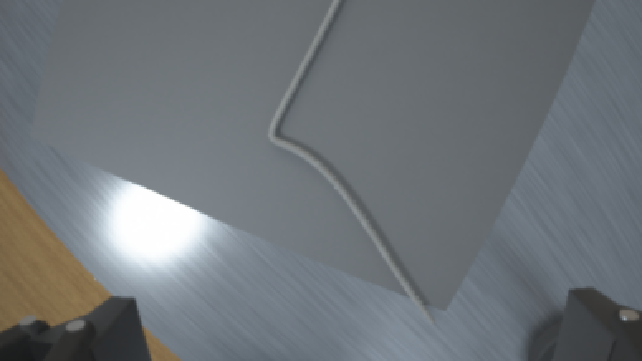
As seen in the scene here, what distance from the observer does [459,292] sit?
37.5cm

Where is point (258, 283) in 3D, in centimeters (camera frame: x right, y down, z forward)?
(-5.9, 9.6, 39.5)

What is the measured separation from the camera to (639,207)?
1.101ft

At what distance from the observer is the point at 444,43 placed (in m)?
0.328

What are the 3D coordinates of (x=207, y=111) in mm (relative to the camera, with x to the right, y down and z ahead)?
(-97, -60, 363)

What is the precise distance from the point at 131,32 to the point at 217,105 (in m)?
0.110

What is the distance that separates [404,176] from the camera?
1.168 feet

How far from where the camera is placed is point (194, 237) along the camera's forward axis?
1.284ft

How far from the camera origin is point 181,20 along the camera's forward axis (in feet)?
1.139

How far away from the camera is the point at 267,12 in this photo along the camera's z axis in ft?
1.111

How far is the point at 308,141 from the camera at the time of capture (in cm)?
35.9

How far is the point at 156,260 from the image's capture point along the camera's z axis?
40.2 centimetres

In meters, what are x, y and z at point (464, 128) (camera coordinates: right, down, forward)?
(0.117, -0.044, 0.341)
